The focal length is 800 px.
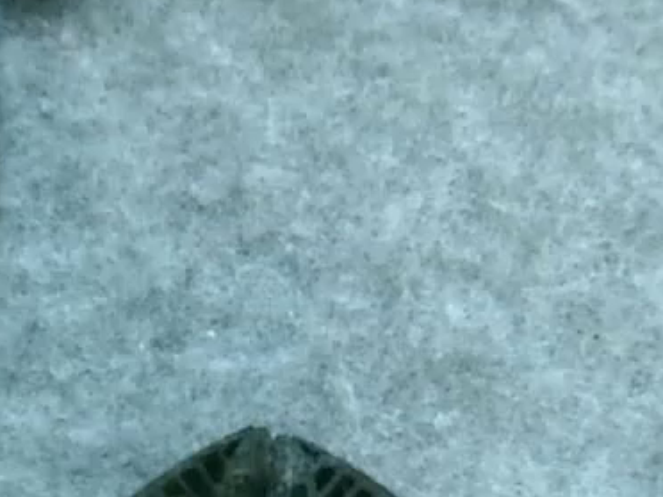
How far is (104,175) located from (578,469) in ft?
0.320

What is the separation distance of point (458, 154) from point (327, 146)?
0.078 feet

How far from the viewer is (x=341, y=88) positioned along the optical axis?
0.148 meters

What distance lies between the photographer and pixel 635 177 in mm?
146

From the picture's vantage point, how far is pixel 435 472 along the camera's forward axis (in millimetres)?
135

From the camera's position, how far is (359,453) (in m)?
0.135

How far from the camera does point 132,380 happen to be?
0.450 ft

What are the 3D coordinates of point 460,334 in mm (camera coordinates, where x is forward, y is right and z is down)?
(140, 23, 15)

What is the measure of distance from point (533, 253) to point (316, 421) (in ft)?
0.159

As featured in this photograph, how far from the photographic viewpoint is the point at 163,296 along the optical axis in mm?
140

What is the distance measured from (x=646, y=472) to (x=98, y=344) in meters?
0.097

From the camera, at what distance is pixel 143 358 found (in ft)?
0.452

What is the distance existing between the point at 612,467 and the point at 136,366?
84 millimetres

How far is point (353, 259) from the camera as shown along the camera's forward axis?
142 millimetres

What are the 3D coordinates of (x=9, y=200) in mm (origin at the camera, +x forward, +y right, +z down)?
(143, -57, -8)

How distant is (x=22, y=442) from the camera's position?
0.135 metres

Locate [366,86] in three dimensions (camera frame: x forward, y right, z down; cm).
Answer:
(14.9, 0.6, -2.9)

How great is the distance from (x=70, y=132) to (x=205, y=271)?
0.035m
